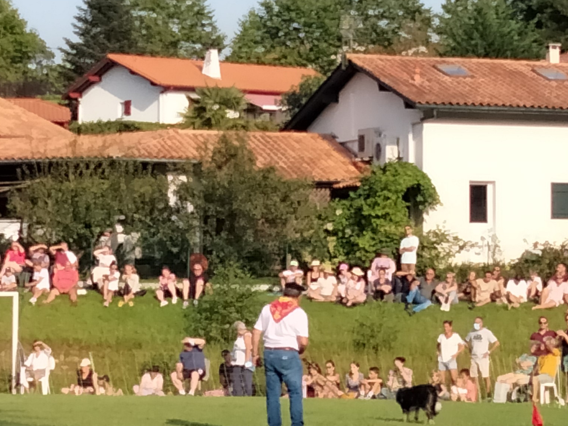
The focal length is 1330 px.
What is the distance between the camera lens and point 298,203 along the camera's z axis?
31.8 meters

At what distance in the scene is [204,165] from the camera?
32101 millimetres

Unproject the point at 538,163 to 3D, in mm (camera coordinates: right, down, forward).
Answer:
(6679, -1299, 35081)

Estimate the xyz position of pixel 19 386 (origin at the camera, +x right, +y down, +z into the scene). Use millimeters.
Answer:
(-4514, 2963, 22763)

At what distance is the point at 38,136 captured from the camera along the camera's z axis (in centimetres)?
4729

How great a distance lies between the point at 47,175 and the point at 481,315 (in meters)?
11.2

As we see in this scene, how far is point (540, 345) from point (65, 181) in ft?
44.9

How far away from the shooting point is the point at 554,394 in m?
22.0

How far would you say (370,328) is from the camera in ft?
86.4

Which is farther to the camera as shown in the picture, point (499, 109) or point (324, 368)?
point (499, 109)

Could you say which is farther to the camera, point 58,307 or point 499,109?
point 499,109

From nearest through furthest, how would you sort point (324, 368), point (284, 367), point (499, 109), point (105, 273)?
point (284, 367) → point (324, 368) → point (105, 273) → point (499, 109)

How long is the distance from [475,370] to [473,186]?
12.6m

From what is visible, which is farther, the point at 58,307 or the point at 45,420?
the point at 58,307

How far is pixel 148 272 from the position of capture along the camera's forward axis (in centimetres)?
3207

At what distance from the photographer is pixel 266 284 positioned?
30.4m

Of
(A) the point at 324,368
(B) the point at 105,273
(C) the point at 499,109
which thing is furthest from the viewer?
(C) the point at 499,109

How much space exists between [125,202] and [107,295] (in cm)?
394

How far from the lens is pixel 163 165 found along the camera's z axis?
113 ft

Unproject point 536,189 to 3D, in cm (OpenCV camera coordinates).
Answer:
(664, -60, 3503)

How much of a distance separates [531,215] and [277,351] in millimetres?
23557

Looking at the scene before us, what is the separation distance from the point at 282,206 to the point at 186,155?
4160 mm

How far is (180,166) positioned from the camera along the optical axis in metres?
32.8
